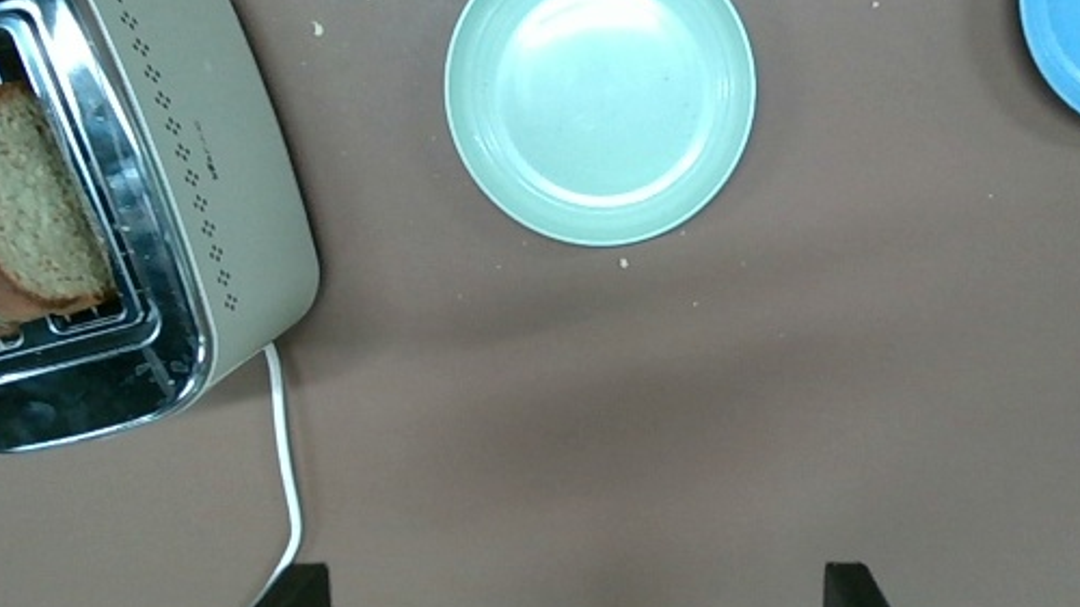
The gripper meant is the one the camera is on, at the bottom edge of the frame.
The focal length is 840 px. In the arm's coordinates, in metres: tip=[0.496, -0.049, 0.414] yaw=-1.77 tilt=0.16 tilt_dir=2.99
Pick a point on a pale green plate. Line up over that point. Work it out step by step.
Pale green plate: pixel (599, 72)
Going straight down, the gripper lands at: (613, 207)
Offset right in the picture ≈ -0.007 m
Offset up in the picture ≈ 0.088 m
Picture right, in the arm's axes = (cos(yaw), sin(yaw)) = (cos(-1.77), sin(-1.77)) = (-0.198, -0.980)
Picture up, in the arm's axes = (-sin(yaw), cos(yaw)) = (0.980, -0.198)
Move = offset right · picture right + offset up · picture up = -0.007 · (-0.198, -0.980) + 0.088 · (0.980, -0.198) = (0.088, -0.011) m
New position = tip + move = (0.496, -0.049) + (0.088, -0.011) = (0.584, -0.060) m
Distance to move = √(0.088² + (-0.011)²) = 0.089 m
Lined up before moving (within 0.02 m)? 0.089 ≥ 0.02, so no
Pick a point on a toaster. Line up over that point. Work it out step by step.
Toaster: pixel (124, 37)
Going straight down, the gripper lands at: (613, 207)
Offset right in the picture ≈ -0.227 m
Offset up in the picture ≈ 0.112 m
Picture right, in the arm's axes = (cos(yaw), sin(yaw)) = (cos(-1.77), sin(-1.77)) = (-0.198, -0.980)
Picture up, in the arm's axes = (-sin(yaw), cos(yaw)) = (0.980, -0.198)
Move = offset right · picture right + offset up · picture up = -0.227 · (-0.198, -0.980) + 0.112 · (0.980, -0.198) = (0.155, 0.200) m
New position = tip + move = (0.496, -0.049) + (0.155, 0.200) = (0.651, 0.151) m
Distance to move = √(0.155² + 0.200²) = 0.253 m
Lined up before moving (within 0.02 m)? 0.253 ≥ 0.02, so no
